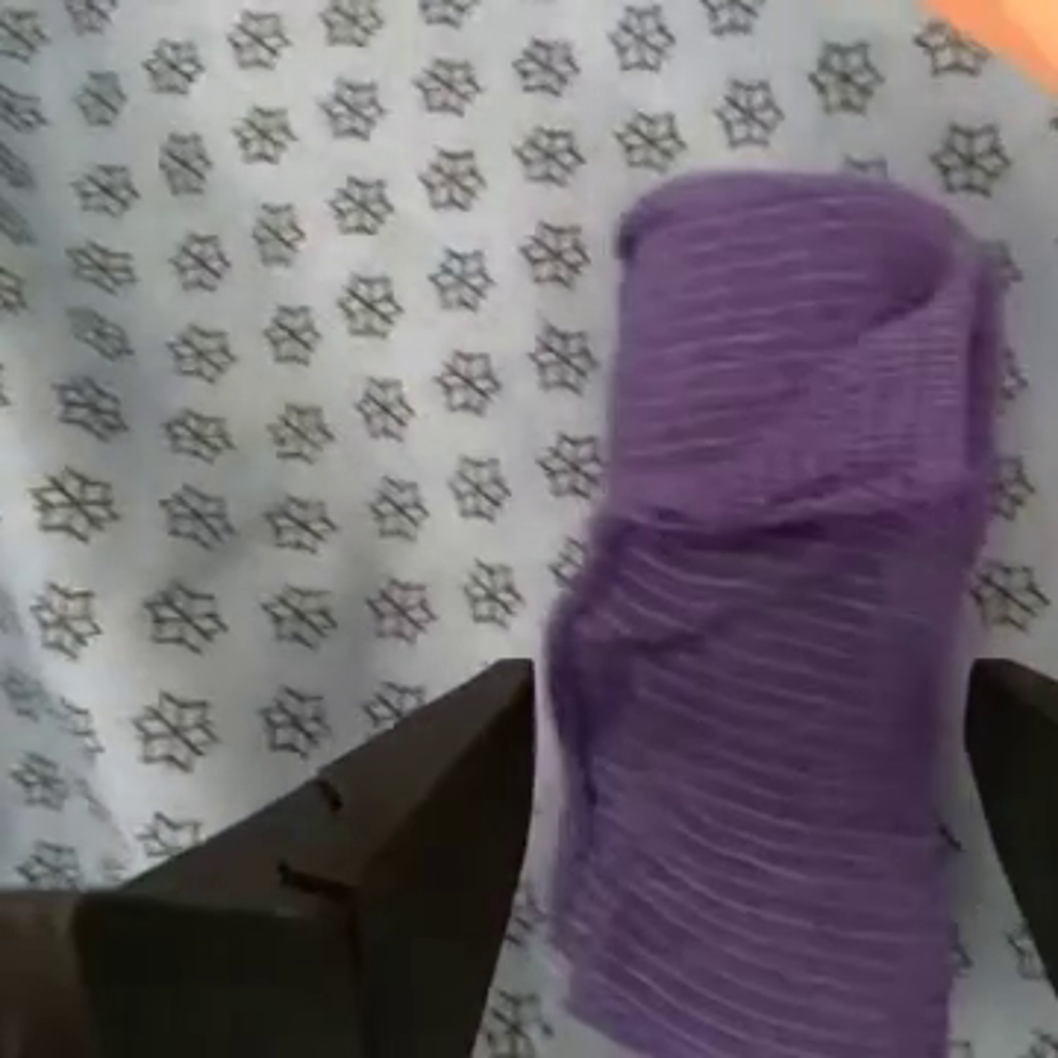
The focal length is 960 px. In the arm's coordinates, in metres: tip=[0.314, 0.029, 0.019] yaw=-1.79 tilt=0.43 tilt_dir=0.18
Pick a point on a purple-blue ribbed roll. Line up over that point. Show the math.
Purple-blue ribbed roll: pixel (774, 589)
Spot straight below the gripper: (749, 697)
Error right in the image: about 0.002 m
Error up in the image: about 0.013 m
Image right, in the arm's axes = (cos(yaw), sin(yaw)) = (cos(-1.79), sin(-1.79)) = (-0.217, -0.976)
Image up, in the arm's axes = (-sin(yaw), cos(yaw)) = (0.976, -0.217)
Move = error right * image right + error up * image up = 0.002 * (-0.217, -0.976) + 0.013 * (0.976, -0.217) = (0.012, -0.005) m
Target = tip + move = (0.314, 0.029) + (0.012, -0.005) = (0.326, 0.024) m
Length of the move = sqrt(0.012^2 + (-0.005)^2) = 0.013 m
Already lined up (within 0.02 m)? 0.013 < 0.02, so yes
